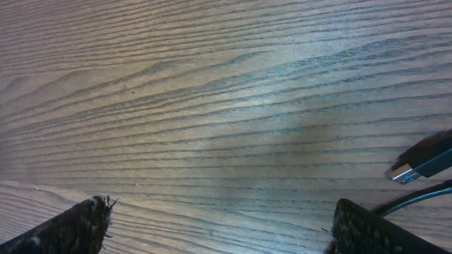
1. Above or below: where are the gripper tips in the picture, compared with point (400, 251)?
above
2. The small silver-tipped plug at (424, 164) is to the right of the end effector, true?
yes
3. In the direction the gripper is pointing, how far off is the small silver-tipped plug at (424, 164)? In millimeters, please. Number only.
35
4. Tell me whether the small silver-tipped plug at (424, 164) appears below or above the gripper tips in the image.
above
